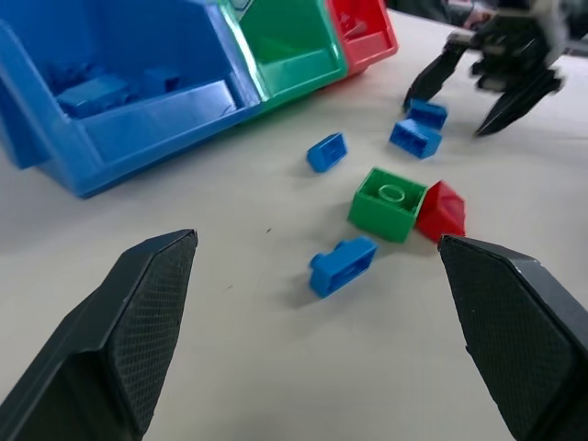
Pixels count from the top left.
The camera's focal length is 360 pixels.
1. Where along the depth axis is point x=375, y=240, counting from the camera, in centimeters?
20.0cm.
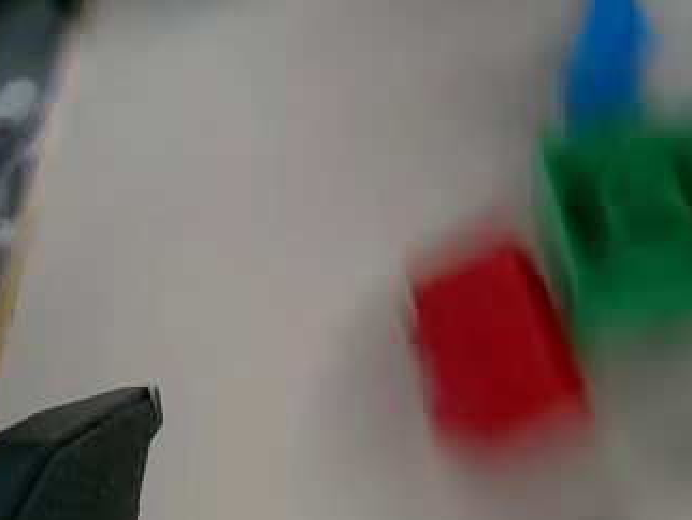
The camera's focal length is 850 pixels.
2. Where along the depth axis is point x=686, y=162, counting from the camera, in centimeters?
15.8cm.
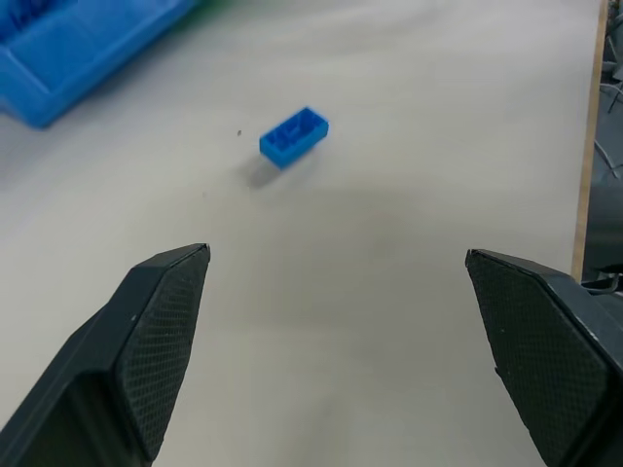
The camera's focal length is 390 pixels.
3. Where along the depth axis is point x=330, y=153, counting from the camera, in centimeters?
21.1cm.
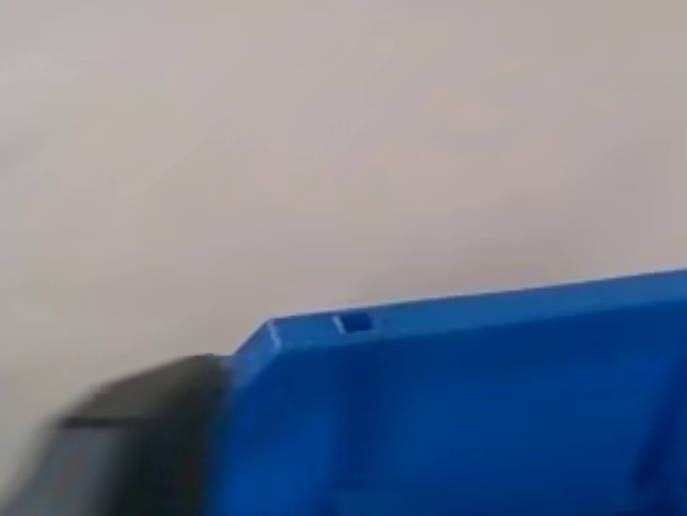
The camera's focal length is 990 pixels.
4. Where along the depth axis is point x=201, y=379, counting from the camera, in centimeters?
9.5cm.
